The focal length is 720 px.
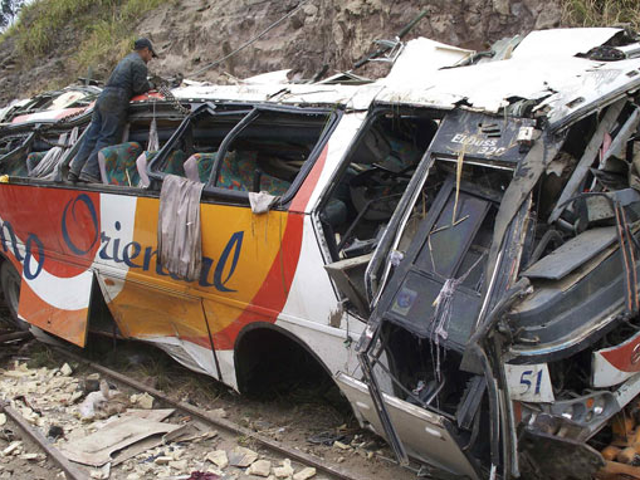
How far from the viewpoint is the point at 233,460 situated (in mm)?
4735

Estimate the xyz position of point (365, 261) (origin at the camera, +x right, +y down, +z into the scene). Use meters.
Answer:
(0.25, 0.12, 3.90)

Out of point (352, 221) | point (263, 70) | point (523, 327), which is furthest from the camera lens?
point (263, 70)

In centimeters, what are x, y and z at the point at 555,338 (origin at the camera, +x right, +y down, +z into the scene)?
(109, 46, 330)

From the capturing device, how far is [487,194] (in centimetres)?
381

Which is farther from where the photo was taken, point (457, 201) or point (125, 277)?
point (125, 277)

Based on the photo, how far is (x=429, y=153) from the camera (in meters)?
3.94

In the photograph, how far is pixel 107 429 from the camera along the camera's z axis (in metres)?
5.33

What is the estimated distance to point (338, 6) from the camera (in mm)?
10911

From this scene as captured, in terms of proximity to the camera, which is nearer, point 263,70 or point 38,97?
point 38,97

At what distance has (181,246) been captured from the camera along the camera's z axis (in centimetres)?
501

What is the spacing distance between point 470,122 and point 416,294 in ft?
3.27

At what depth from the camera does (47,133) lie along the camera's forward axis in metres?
7.74

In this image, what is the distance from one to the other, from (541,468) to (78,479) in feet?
9.37

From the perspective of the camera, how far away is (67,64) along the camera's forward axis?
17.2 m

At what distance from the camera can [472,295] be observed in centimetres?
353

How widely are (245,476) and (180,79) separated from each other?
4.08 m

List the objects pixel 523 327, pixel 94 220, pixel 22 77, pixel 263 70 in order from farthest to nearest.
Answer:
pixel 22 77 → pixel 263 70 → pixel 94 220 → pixel 523 327

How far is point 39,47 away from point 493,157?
17.0 metres

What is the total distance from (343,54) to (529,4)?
2931 mm

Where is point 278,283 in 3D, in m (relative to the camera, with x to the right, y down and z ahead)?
(-0.26, 0.27, 4.51)

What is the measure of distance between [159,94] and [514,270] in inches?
160

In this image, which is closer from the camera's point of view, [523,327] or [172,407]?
[523,327]
